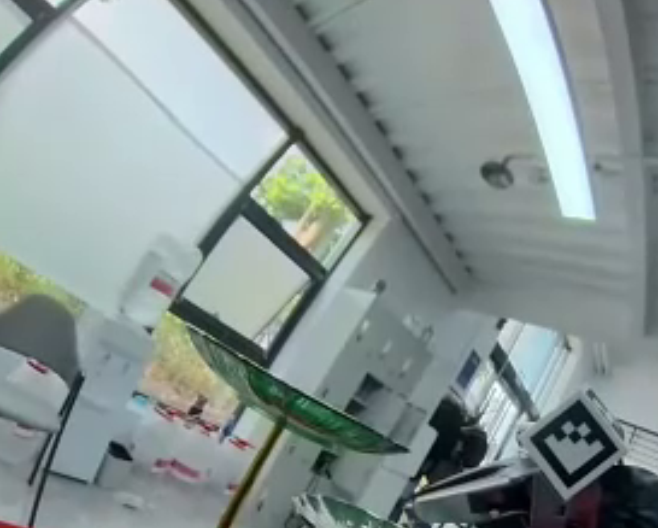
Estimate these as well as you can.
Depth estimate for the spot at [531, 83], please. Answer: 143.1 centimetres
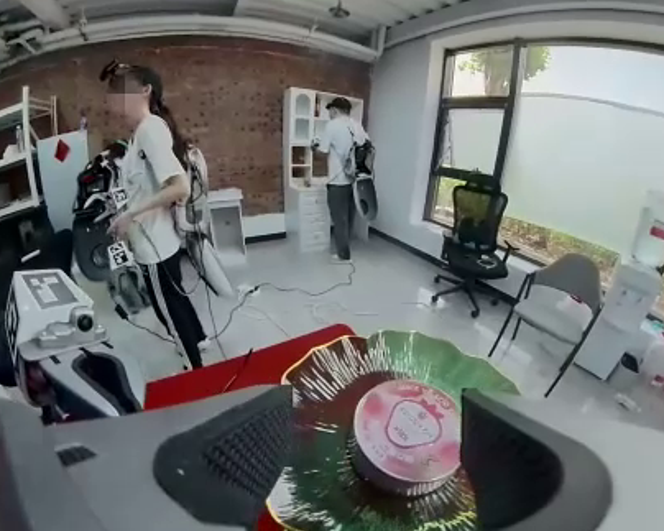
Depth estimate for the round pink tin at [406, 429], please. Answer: 12.4 centimetres
